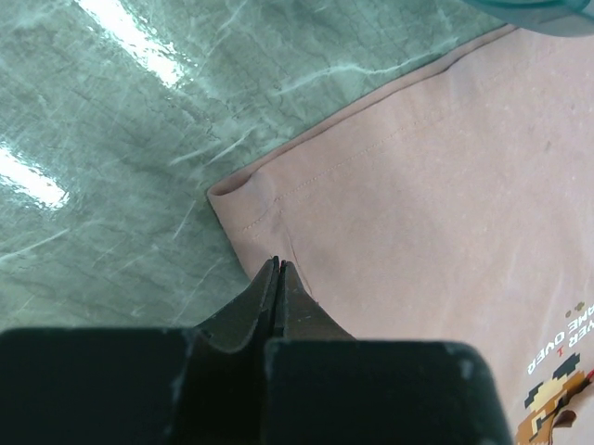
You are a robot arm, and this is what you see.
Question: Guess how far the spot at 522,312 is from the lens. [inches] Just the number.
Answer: 11.8

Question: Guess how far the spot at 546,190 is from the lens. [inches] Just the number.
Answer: 10.4

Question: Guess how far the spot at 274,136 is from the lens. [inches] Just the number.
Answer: 6.7

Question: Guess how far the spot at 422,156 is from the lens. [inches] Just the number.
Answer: 8.2

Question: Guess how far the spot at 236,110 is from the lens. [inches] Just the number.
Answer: 6.3

